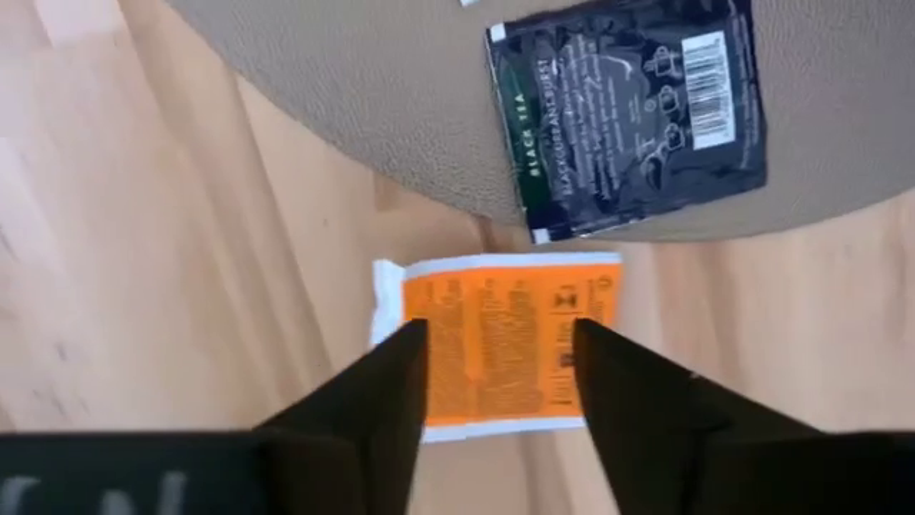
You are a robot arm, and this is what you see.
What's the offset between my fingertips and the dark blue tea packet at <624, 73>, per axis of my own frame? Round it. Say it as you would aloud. Right four centimetres, then up six centimetres, then forward four centimetres
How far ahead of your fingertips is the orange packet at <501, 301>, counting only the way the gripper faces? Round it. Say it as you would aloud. Three centimetres
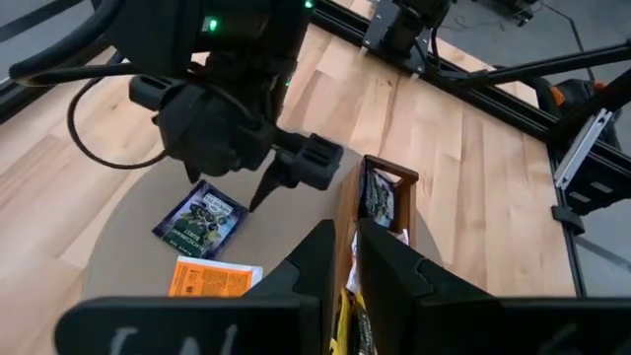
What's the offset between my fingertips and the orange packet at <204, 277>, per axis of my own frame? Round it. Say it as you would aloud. Left twelve centimetres, then down thirteen centimetres, then forward fifteen centimetres
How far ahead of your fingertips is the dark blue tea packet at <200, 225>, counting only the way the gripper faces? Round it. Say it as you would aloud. Nineteen centimetres
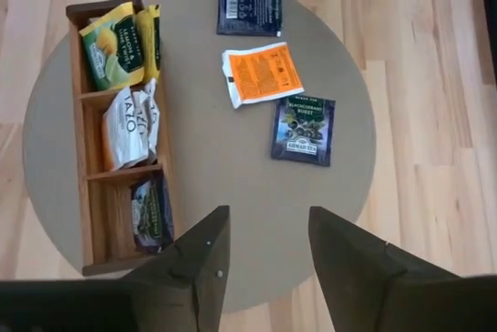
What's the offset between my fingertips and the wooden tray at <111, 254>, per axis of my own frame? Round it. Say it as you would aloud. Left fourteen centimetres, then down twelve centimetres, then forward fourteen centimetres
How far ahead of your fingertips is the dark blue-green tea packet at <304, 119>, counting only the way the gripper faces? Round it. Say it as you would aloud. Twenty-three centimetres
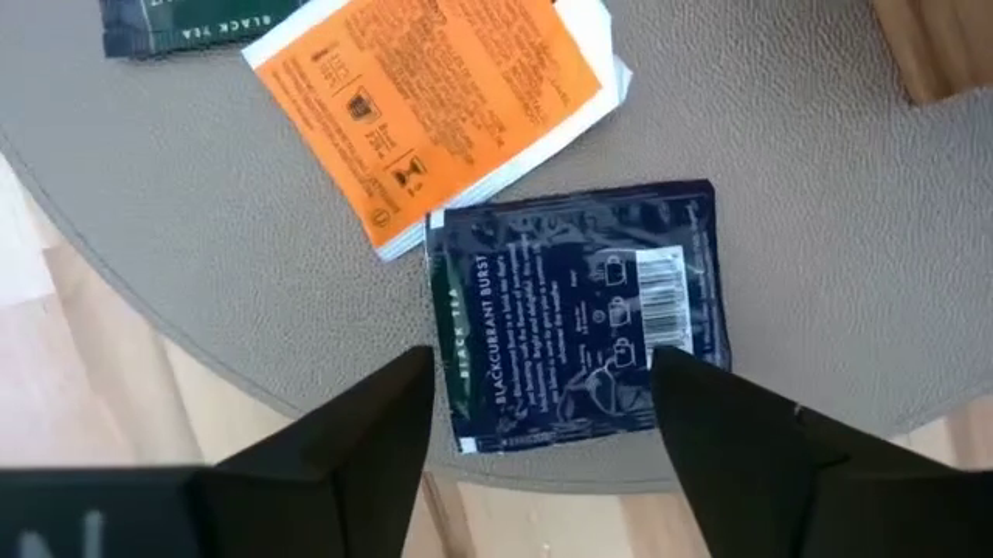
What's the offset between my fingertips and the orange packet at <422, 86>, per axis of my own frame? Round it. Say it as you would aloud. Left three centimetres, then up six centimetres, then forward four centimetres
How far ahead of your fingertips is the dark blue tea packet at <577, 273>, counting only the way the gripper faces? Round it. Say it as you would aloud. Two centimetres
